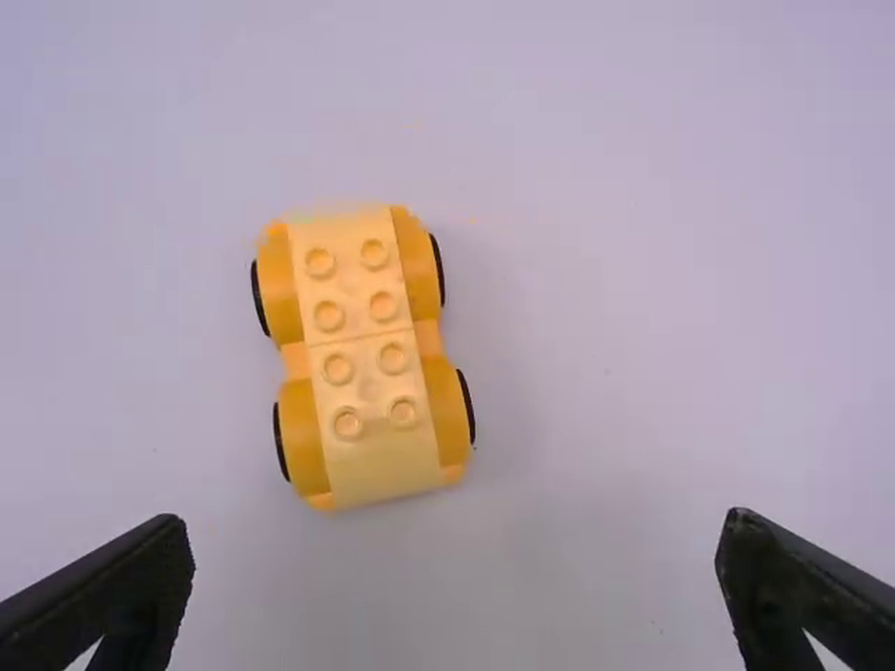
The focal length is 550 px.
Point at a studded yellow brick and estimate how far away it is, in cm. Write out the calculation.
Pixel: (374, 420)
Edges: (339, 215), (386, 498)
Size in the image = √((386 − 339)² + (498 − 215)²) = 287 px
True size ≈ 8.6 cm
Depth = focal length × true size / size in the image = 550 × 8.6 / 287 = 16.5 cm
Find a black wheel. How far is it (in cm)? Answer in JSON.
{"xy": [256, 287], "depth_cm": 17.0}
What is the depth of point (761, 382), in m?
0.21
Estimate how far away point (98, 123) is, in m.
0.20
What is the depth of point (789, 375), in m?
0.22
